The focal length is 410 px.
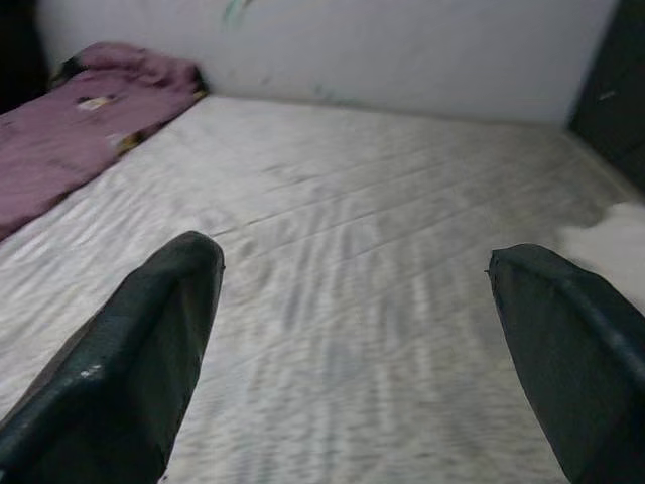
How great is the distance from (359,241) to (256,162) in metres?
0.397

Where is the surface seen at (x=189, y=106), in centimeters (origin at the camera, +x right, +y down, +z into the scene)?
(-42.9, -42.5, 133.2)

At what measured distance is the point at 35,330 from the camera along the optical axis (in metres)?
0.572

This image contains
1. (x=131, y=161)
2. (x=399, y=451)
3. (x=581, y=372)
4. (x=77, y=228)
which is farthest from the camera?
(x=131, y=161)

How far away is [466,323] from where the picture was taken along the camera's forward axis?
0.628 m

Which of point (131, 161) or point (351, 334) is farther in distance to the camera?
point (131, 161)

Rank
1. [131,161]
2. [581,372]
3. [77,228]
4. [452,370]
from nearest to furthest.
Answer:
[581,372] → [452,370] → [77,228] → [131,161]

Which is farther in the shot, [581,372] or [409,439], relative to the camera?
[409,439]

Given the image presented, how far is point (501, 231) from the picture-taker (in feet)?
2.779

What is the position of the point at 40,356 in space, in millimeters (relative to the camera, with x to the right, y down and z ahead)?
(-367, 155, 536)

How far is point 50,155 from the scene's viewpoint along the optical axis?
0.952m

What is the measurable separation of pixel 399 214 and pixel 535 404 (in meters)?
0.799

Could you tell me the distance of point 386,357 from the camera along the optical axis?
56.3 cm

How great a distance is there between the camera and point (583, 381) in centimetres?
6.9

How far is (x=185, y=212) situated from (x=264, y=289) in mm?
285

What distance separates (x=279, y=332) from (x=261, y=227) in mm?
269

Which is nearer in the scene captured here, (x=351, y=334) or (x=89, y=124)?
(x=351, y=334)

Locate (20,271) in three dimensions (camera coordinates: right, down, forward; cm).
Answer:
(-48.9, 5.5, 66.7)

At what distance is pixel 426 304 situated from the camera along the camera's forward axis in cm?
65.5

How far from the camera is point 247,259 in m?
0.718

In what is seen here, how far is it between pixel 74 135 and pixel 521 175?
1.153 metres

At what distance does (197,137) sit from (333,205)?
1.628 ft

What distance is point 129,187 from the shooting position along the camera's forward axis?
90.3 cm
